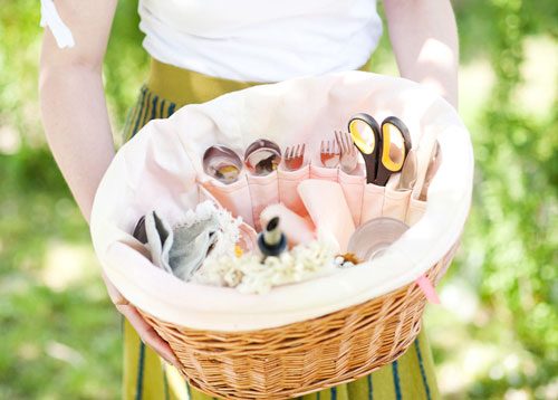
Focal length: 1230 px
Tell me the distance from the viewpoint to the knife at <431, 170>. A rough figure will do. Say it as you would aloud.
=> one hundred sixty-one centimetres
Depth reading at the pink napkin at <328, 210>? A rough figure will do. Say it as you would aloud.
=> one hundred sixty-four centimetres
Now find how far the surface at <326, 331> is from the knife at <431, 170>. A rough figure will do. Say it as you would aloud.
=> twenty-nine centimetres
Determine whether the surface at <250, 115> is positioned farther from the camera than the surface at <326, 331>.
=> yes
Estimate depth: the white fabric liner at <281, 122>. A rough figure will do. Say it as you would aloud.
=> one hundred seventy centimetres
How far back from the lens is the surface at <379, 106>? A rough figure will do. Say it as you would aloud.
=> one hundred sixty-eight centimetres
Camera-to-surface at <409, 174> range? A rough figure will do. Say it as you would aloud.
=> one hundred sixty-four centimetres
